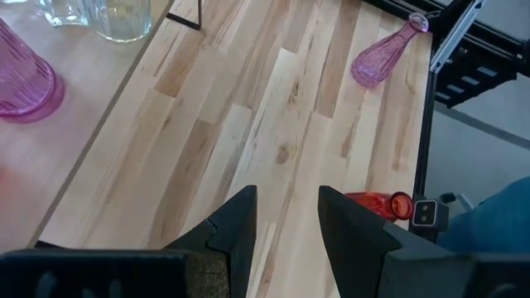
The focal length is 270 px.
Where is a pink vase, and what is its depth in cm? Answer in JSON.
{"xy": [376, 60], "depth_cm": 48.7}
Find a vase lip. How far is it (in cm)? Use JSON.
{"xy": [418, 21], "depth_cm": 39.8}
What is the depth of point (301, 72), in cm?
50.2
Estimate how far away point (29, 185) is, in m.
0.233
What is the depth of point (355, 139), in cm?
48.9
